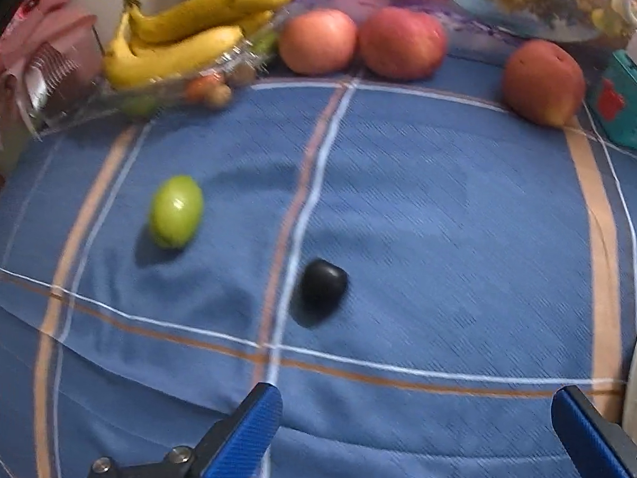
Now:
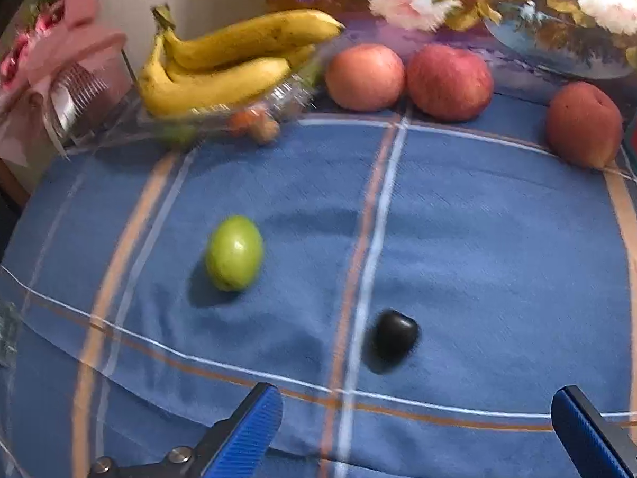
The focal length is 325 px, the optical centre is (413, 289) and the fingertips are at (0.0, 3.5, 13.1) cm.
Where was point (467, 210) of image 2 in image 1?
[411, 164]
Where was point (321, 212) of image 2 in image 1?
[261, 168]
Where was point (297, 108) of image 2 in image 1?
[250, 73]
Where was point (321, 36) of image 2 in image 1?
[273, 2]
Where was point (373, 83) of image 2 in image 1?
[324, 46]
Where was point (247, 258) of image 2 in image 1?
[185, 214]
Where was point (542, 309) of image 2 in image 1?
[489, 263]
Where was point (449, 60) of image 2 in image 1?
[401, 20]
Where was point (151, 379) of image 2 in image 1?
[99, 342]
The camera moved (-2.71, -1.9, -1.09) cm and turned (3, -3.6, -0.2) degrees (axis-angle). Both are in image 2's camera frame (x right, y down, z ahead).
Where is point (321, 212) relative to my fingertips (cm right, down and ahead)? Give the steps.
In image 1: (261, 168)
Lens distortion: too large to triangulate
Depth by eye ~ 21.9 cm
Right of the camera ~ -6.5 cm
Down from the camera ~ -5.5 cm
Offset = (right, down, depth) - fingertips = (-6.5, -5.5, 21.9) - (0.0, 3.5, 13.1) = (-6.5, -9.0, 8.8) cm
Between the fingers? no
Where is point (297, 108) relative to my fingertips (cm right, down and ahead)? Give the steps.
In image 1: (250, 73)
Lens distortion: too large to triangulate
Depth by eye ~ 24.6 cm
Right of the camera ~ -10.4 cm
Down from the camera ~ -16.3 cm
Offset = (right, down, depth) - fingertips = (-10.4, -16.3, 24.6) - (0.0, 3.5, 13.1) = (-10.4, -19.8, 11.5) cm
Between the fingers? no
